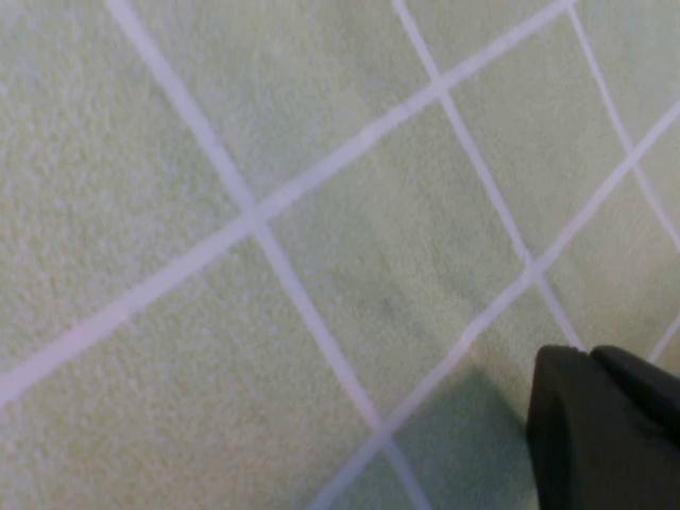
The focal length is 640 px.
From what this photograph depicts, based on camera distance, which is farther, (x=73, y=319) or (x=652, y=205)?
(x=652, y=205)

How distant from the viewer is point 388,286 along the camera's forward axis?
10.2cm

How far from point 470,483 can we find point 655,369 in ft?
0.11

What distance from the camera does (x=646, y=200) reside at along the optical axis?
14.9 cm

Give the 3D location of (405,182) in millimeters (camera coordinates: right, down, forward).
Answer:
(11, -13, 106)

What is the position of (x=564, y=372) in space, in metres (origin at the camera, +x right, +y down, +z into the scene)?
(0.035, 0.017, 0.099)

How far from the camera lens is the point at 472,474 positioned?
0.11m

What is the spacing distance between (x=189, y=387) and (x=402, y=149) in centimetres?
5.2

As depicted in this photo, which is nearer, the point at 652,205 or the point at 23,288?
the point at 23,288

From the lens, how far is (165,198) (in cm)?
8.2

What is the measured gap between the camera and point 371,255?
0.10m

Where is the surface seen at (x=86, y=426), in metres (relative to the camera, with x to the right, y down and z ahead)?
(-0.029, 0.019, 0.074)

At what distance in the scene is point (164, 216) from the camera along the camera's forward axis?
0.08m

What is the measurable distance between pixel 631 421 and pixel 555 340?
0.134 feet

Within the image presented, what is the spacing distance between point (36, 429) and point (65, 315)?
13 mm

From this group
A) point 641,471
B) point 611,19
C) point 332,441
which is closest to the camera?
point 641,471

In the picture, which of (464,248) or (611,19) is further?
(611,19)

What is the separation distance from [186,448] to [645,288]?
11.1 cm

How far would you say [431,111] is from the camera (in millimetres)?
112

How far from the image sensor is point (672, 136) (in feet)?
0.52

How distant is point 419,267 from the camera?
106 millimetres

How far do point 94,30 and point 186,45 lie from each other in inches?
0.47

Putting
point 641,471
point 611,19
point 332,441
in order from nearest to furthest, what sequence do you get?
1. point 641,471
2. point 332,441
3. point 611,19
